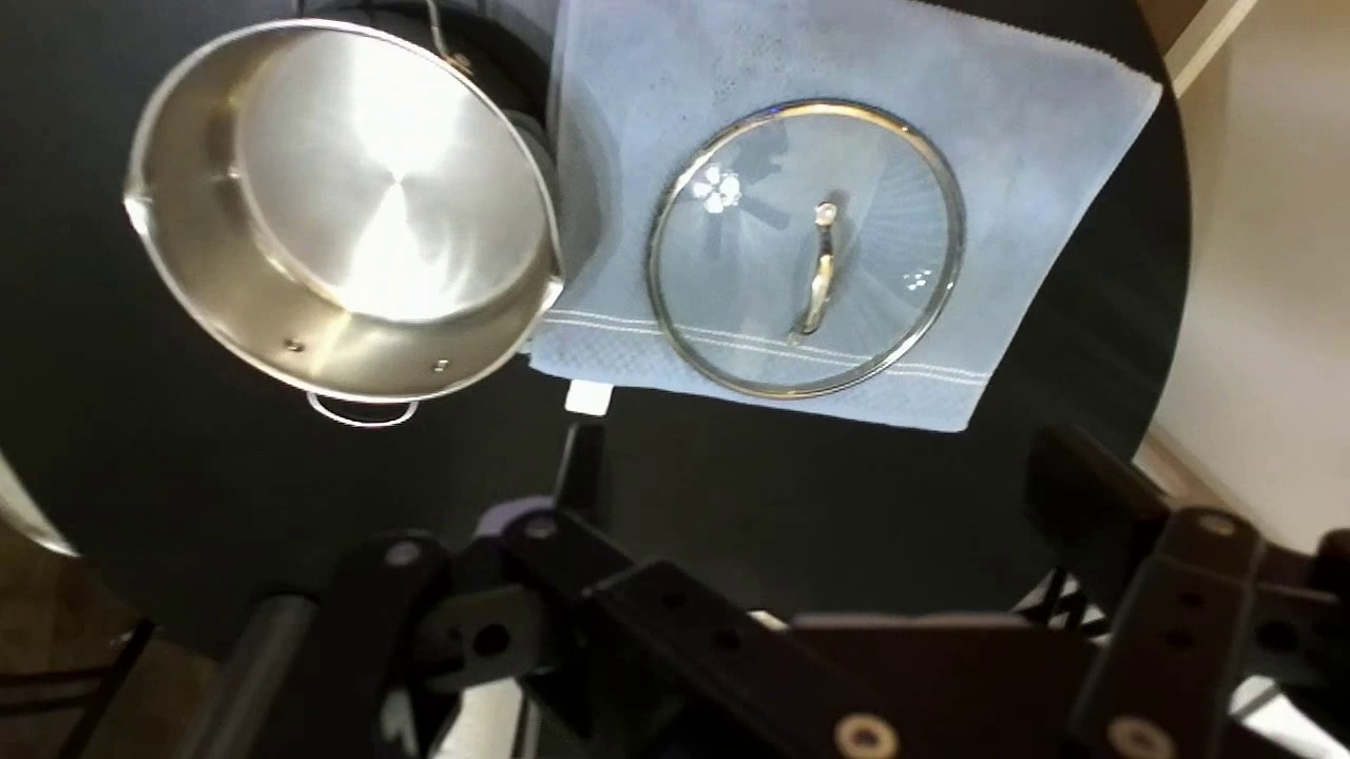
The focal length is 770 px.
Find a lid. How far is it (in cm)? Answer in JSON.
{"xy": [808, 230], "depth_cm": 61.1}
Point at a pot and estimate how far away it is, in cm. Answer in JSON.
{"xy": [340, 198], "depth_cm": 58.0}
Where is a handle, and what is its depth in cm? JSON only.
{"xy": [359, 423], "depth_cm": 67.8}
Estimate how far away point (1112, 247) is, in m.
0.644
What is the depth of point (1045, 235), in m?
0.631
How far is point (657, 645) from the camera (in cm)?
8.4
